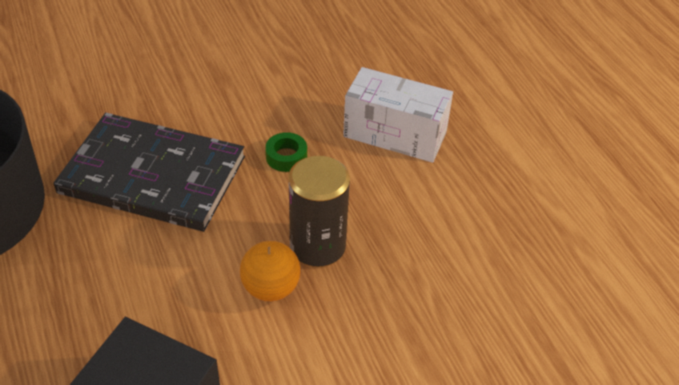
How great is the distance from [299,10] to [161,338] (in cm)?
65.6

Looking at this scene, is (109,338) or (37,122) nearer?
(109,338)

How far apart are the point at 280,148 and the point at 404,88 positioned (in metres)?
0.178

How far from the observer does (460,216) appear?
3.446 feet

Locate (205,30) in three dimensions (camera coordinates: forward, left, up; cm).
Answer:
(128.5, 20.0, 24.2)

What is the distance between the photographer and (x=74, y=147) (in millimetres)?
1110

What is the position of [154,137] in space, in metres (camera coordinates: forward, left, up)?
(1.100, 0.236, 0.070)

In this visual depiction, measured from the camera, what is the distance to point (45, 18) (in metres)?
1.292

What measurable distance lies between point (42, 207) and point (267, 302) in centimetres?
30.9

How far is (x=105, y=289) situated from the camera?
0.961 metres

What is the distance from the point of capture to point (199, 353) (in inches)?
32.56

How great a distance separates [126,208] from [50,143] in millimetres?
165

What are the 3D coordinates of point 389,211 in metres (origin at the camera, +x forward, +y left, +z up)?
(1.052, -0.061, -0.023)

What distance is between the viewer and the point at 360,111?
109.5 centimetres

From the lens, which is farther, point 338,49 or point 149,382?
point 338,49

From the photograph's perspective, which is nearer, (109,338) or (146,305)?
(109,338)

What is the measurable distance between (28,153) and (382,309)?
43.7 centimetres

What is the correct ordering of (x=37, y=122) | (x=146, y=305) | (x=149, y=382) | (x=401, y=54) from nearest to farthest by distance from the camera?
(x=149, y=382) → (x=146, y=305) → (x=37, y=122) → (x=401, y=54)

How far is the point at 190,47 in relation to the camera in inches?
49.44

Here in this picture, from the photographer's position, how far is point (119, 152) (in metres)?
1.080

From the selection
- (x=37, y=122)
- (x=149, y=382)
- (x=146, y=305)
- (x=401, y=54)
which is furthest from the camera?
(x=401, y=54)

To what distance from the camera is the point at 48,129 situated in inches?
44.52

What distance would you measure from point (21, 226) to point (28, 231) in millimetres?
19
